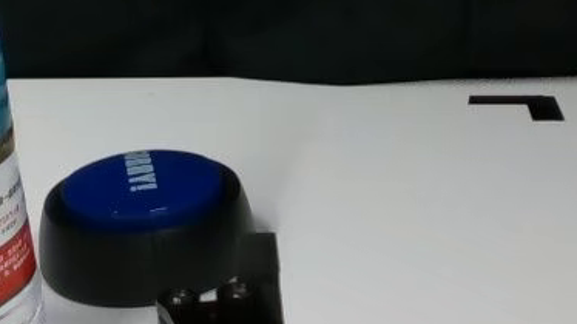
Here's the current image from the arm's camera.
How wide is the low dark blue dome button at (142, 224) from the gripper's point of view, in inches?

approximately 3.1 in

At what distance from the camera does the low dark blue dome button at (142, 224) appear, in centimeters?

approximately 34.1 cm

